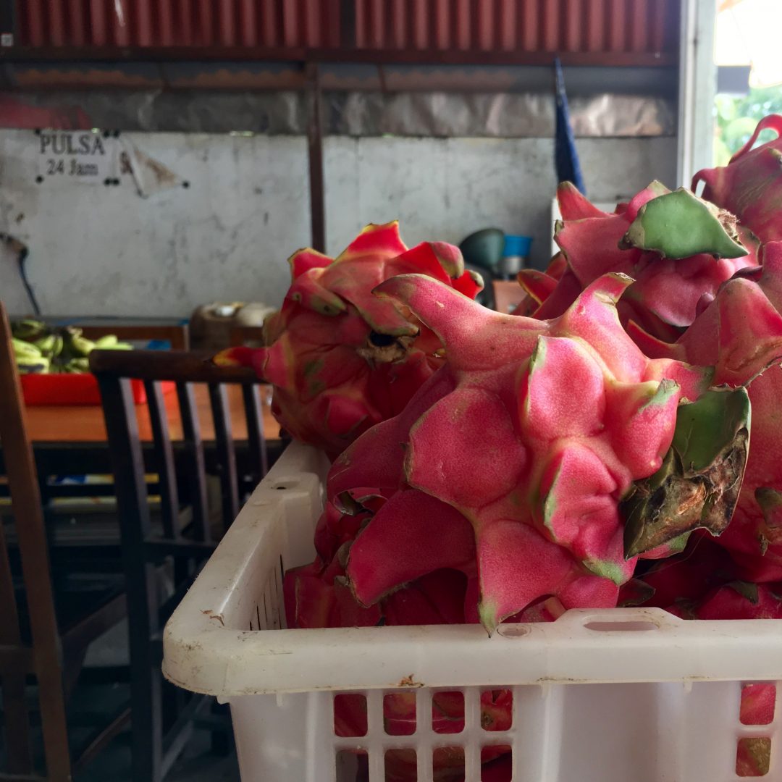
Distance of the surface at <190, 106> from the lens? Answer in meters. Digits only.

4.63

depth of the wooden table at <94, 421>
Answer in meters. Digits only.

2.69

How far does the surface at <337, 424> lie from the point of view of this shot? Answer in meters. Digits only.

1.53

